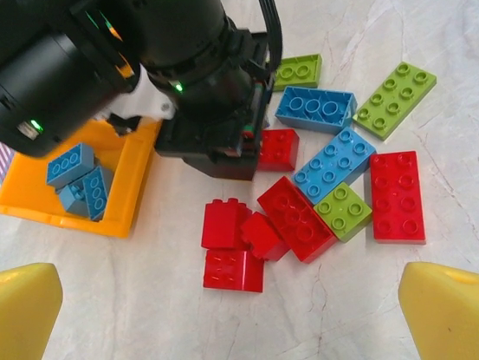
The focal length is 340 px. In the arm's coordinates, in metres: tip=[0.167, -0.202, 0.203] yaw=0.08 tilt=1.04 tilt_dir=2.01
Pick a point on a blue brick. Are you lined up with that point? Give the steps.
Blue brick: at (342, 160)
Spot straight below the gripper: (367, 310)
Error right in the picture ≈ 0.006 m (measured in the arm's xy plane; from this camera angle, the point appears left of the landing spot)
Error up in the picture ≈ 0.107 m
Picture right, in the arm's axes = (cos(yaw), sin(yaw)) = (cos(0.08), sin(0.08)) = (0.997, 0.080)
Picture up, in the arm's axes = (-sin(yaw), cos(yaw)) = (-0.080, 0.997)
Move = error right × picture right + error up × picture up = 0.006 × (0.997, 0.080) + 0.107 × (-0.080, 0.997) = (-0.003, 0.107) m
New position = tip + move = (0.167, -0.202) + (-0.003, 0.107) = (0.164, -0.095) m
Length of the move = √((-0.003)² + 0.107²) = 0.107 m
Lined up (within 0.02 m)? 0.107 ≥ 0.02, so no
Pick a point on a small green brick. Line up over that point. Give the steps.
Small green brick: at (408, 84)
Spot straight below the gripper: (367, 310)
Error right in the picture ≈ 0.065 m
Error up in the picture ≈ 0.164 m
Picture right, in the arm's axes = (cos(yaw), sin(yaw)) = (cos(0.08), sin(0.08)) = (0.997, 0.080)
Picture up, in the arm's axes = (-sin(yaw), cos(yaw)) = (-0.080, 0.997)
Move = error right × picture right + error up × picture up = 0.065 × (0.997, 0.080) + 0.164 × (-0.080, 0.997) = (0.052, 0.169) m
New position = tip + move = (0.167, -0.202) + (0.052, 0.169) = (0.219, -0.033) m
Length of the move = √(0.052² + 0.169²) = 0.177 m
Lined up before the move (within 0.02 m)? 0.177 ≥ 0.02, so no
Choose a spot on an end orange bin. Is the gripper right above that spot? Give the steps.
End orange bin: at (25, 197)
Spot straight below the gripper: (367, 310)
Error right in the picture ≈ -0.367 m
Error up in the picture ≈ 0.135 m
Picture right, in the arm's axes = (cos(yaw), sin(yaw)) = (cos(0.08), sin(0.08)) = (0.997, 0.080)
Picture up, in the arm's axes = (-sin(yaw), cos(yaw)) = (-0.080, 0.997)
Move = error right × picture right + error up × picture up = -0.367 × (0.997, 0.080) + 0.135 × (-0.080, 0.997) = (-0.377, 0.105) m
New position = tip + move = (0.167, -0.202) + (-0.377, 0.105) = (-0.210, -0.097) m
Length of the move = √((-0.377)² + 0.105²) = 0.391 m
Lined up (within 0.02 m)? 0.391 ≥ 0.02, so no
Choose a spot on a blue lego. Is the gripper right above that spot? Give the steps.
Blue lego: at (74, 162)
Spot straight below the gripper: (367, 310)
Error right in the picture ≈ -0.293 m
Error up in the picture ≈ 0.167 m
Picture right, in the arm's axes = (cos(yaw), sin(yaw)) = (cos(0.08), sin(0.08)) = (0.997, 0.080)
Picture up, in the arm's axes = (-sin(yaw), cos(yaw)) = (-0.080, 0.997)
Move = error right × picture right + error up × picture up = -0.293 × (0.997, 0.080) + 0.167 × (-0.080, 0.997) = (-0.305, 0.143) m
New position = tip + move = (0.167, -0.202) + (-0.305, 0.143) = (-0.138, -0.059) m
Length of the move = √((-0.305)² + 0.143²) = 0.337 m
Lined up (within 0.02 m)? 0.337 ≥ 0.02, so no
